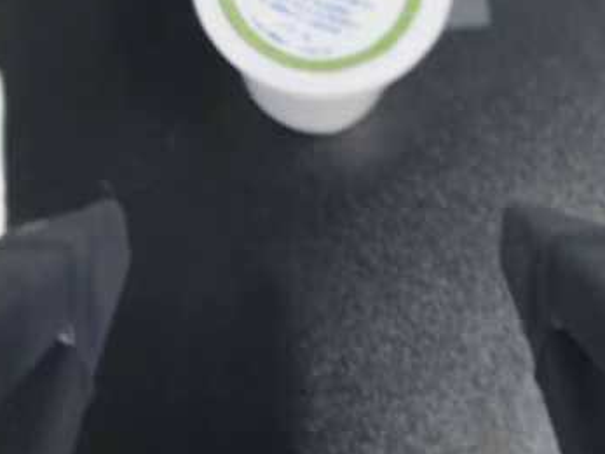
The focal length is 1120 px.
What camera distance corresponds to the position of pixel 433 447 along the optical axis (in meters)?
0.224

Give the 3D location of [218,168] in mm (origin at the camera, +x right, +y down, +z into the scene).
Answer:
(-18, -12, 235)

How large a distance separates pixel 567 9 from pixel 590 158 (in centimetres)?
3.4

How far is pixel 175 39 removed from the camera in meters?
0.241

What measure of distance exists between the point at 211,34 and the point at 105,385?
0.073 meters

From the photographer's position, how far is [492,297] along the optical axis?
230 millimetres

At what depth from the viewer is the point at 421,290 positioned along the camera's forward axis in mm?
231

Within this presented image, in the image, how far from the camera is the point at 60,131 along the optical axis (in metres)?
0.236

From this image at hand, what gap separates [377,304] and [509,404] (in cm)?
3.3

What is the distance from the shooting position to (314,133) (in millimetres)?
238

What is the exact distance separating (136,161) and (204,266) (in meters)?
0.027

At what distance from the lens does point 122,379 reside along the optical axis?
8.86 inches

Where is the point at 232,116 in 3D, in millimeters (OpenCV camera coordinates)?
(-15, -24, 238)

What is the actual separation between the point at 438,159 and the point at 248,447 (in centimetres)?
7.2

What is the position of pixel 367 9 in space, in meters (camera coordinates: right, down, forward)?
(0.012, -0.041, 0.210)

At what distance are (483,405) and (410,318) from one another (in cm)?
2.3

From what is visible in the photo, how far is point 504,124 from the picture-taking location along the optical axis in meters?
0.239

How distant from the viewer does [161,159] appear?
0.772 ft
